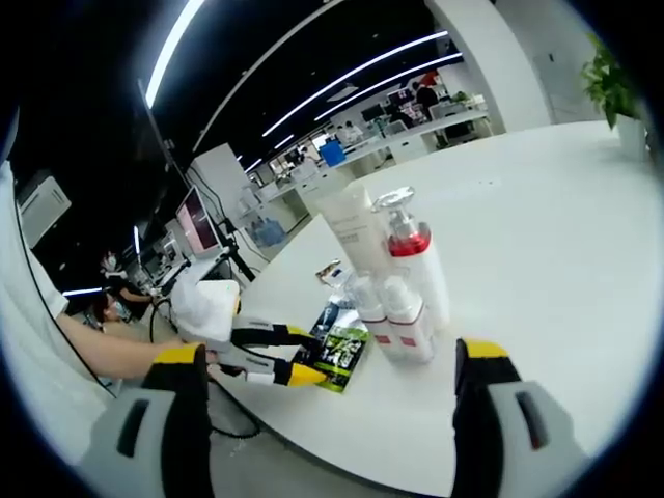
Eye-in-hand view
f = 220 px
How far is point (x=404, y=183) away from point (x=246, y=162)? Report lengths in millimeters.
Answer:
around 5699 millimetres
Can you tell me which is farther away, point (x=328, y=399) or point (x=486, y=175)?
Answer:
point (x=486, y=175)
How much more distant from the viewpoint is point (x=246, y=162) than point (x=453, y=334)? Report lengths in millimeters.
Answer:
around 5165 millimetres
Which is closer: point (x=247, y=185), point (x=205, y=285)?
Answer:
point (x=205, y=285)
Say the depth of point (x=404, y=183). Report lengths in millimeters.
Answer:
around 755 millimetres
